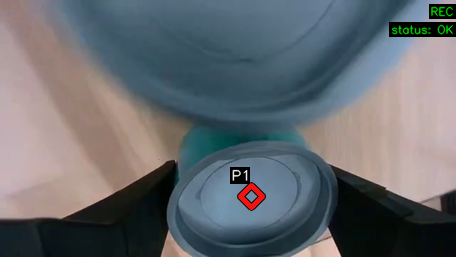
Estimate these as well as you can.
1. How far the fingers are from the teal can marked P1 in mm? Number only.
20
